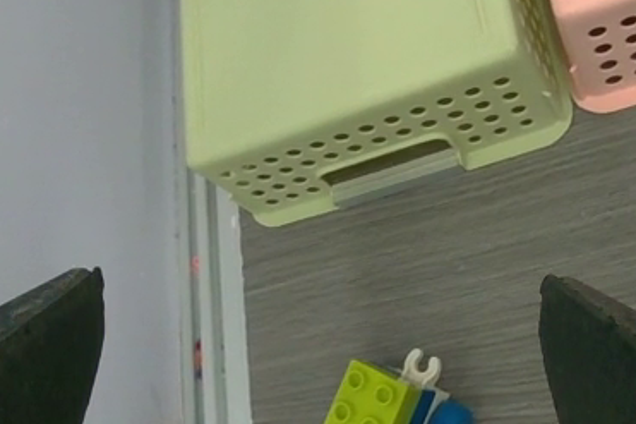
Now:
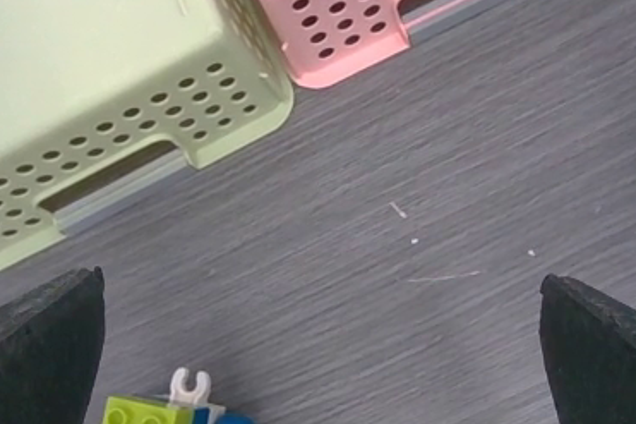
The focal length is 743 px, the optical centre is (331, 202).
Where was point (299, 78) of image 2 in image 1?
[581, 100]
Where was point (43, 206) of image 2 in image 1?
[325, 179]
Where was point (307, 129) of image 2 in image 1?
[579, 151]
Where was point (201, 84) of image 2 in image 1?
[485, 95]
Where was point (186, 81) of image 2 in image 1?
[472, 90]
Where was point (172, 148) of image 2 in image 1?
[446, 147]
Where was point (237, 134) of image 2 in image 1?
[510, 144]
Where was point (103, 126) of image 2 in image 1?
[391, 118]
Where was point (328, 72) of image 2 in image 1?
[611, 99]
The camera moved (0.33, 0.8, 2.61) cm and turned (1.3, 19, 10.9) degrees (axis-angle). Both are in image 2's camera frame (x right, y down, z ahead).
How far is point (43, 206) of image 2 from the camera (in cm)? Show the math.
Same point in image 1: (325, 179)
Lens distortion: small
With the camera's turn undone = (325, 179) rotated by (-1.3, -19, -10.9) degrees = (67, 221)
Disparity in x = 67 - 43 = 24 px
Pixels from centre = 67 - 331 = -264 px
Depth = (focal length * move right - pixels from centre * move ahead) / disparity = (743 * 0.33 - (-264) * 2.61) / 24 = (245.19 - (-689.04)) / 24 = 934.23 / 24 = 38.9 cm
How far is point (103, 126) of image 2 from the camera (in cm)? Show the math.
Same point in image 1: (391, 118)
Lens distortion: small
With the camera's turn undone = (391, 118) rotated by (-1.3, -19, -10.9) degrees = (126, 147)
Disparity in x = 126 - 103 = 23 px
Pixels from centre = 126 - 331 = -205 px
Depth = (focal length * move right - pixels from centre * move ahead) / disparity = (743 * 0.33 - (-205) * 2.61) / 23 = (245.19 - (-535.05)) / 23 = 780.24 / 23 = 33.9 cm
